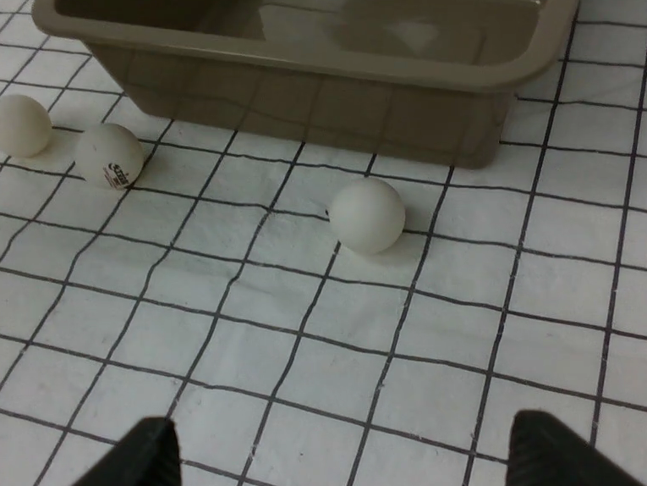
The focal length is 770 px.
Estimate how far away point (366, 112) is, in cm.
42.3
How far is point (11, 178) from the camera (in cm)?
50.4
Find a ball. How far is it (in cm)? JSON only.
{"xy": [369, 206], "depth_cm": 39.2}
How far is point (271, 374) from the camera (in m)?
0.377
